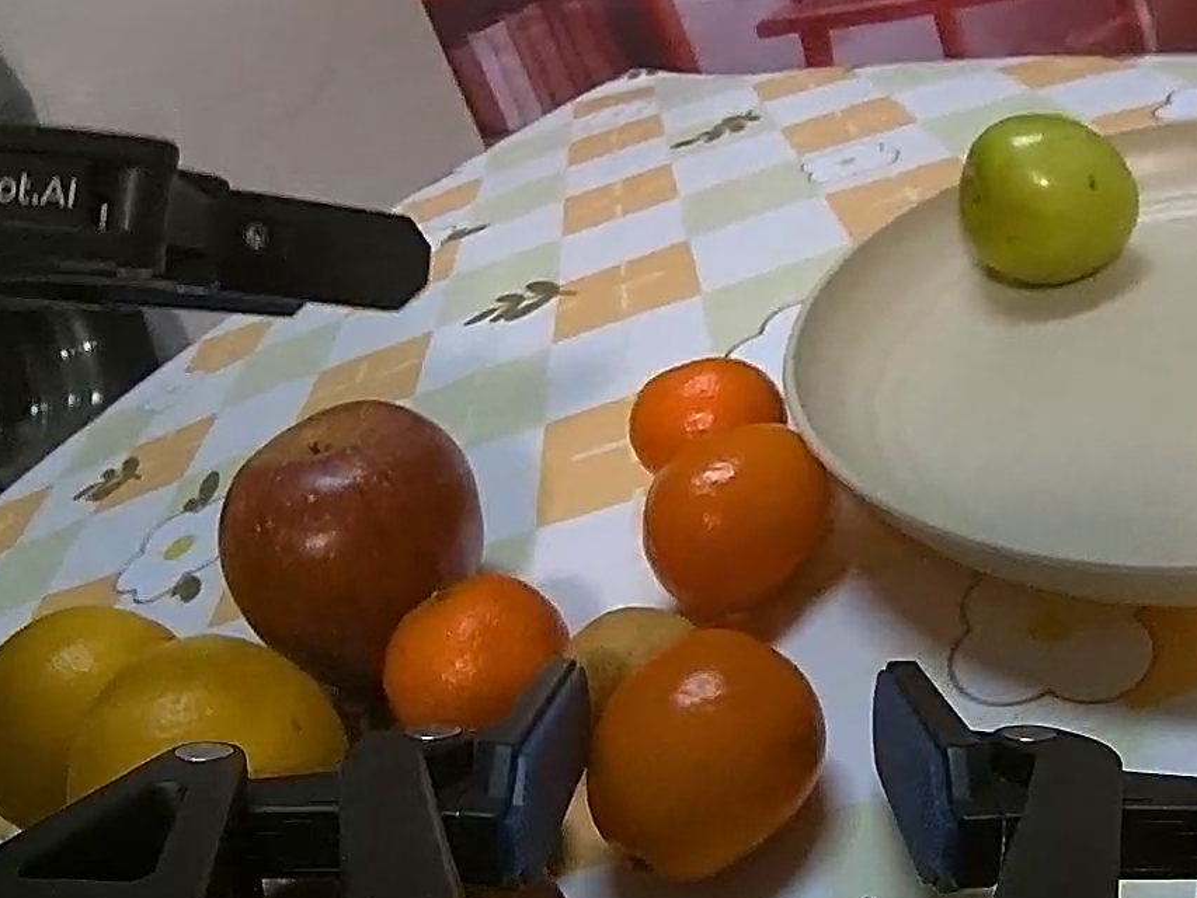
If the yellow fruit at (27, 703) were mistakenly moved to exactly where the red apple is, would it shift to the right or left?

right

Suppose the yellow fruit at (27, 703) and the red apple trade spots. Would the yellow fruit at (27, 703) then be the one farther left in the image?

no

In a depth visualization where nearer surfaces are drawn brighter, which would appear brighter, the red apple or the orange at (713, 735)?

the orange

If you read the image row by row starting at the top edge, which of the orange at (713, 735) or the red apple comes up first?

the red apple

